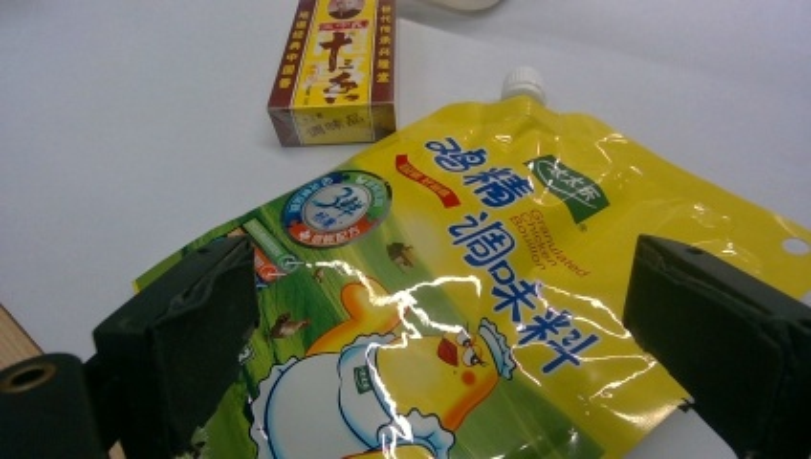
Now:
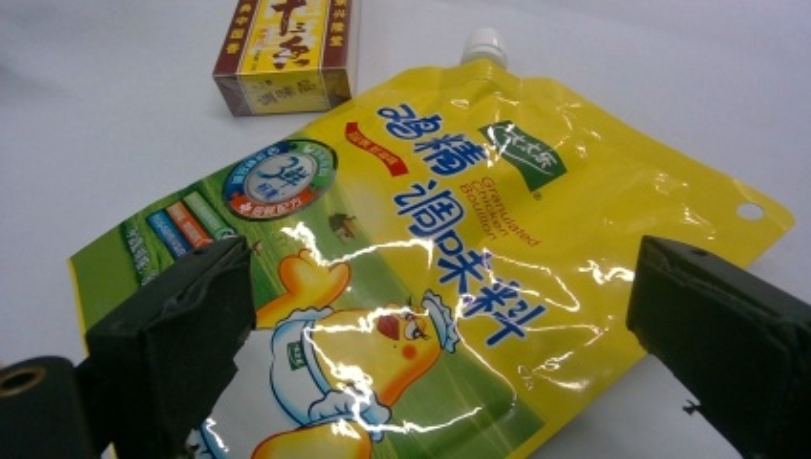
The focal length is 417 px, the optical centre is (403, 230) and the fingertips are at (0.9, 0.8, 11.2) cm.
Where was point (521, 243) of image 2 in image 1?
[570, 274]
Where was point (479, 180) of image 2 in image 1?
[527, 213]
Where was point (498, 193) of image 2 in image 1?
[546, 225]
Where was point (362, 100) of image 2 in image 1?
[407, 133]
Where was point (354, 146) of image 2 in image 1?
[407, 178]
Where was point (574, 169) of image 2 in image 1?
[617, 202]
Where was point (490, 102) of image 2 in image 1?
[531, 137]
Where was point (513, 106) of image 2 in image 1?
[554, 140]
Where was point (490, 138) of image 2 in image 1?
[535, 172]
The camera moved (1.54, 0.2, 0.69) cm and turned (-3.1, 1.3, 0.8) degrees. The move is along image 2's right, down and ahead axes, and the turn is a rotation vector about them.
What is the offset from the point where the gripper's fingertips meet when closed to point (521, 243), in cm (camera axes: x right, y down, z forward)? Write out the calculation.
Same point in image 1: (570, 274)
Lens distortion: small
Without the rotation = (570, 274) rotated by (3.1, -1.3, -0.8) degrees = (559, 249)
Parallax in x = 559 - 521 = 38 px
Pixels from centre = 559 - 403 = 156 px
Depth = (focal length * move right - pixels from centre * move ahead) / parallax = (417 * 1.54 - 156 * 0.69) / 38 = (642.18 - 107.64) / 38 = 534.54 / 38 = 14.1 cm
Right of the camera = (x - centre x) * depth / focal length = (521 - 403) * 14.1 / 417 = 4.0 cm
Down from the camera = (y - centre y) * depth / focal length = (243 - 230) * 14.1 / 417 = 0.4 cm
Offset = (right, down, depth) - fingertips = (4.0, 0.4, 14.1) - (0.9, 0.8, 11.2) = (3.1, -0.4, 2.9) cm
Would the fingertips close on that exact spot? no
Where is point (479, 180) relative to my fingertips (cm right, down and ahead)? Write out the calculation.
Same point in image 1: (527, 213)
Lens distortion: small
Without the rotation = (527, 213) rotated by (3.1, -1.3, -0.8) degrees = (517, 189)
Parallax in x = 517 - 479 = 38 px
Pixels from centre = 517 - 403 = 114 px
Depth = (focal length * move right - pixels from centre * move ahead) / parallax = (417 * 1.54 - 114 * 0.69) / 38 = (642.18 - 78.66) / 38 = 563.52 / 38 = 14.8 cm
Right of the camera = (x - centre x) * depth / focal length = (479 - 403) * 14.8 / 417 = 2.7 cm
Down from the camera = (y - centre y) * depth / focal length = (180 - 230) * 14.8 / 417 = -1.8 cm
Offset = (right, down, depth) - fingertips = (2.7, -1.8, 14.8) - (0.9, 0.8, 11.2) = (1.8, -2.6, 3.6) cm
Would the fingertips close on that exact spot? no
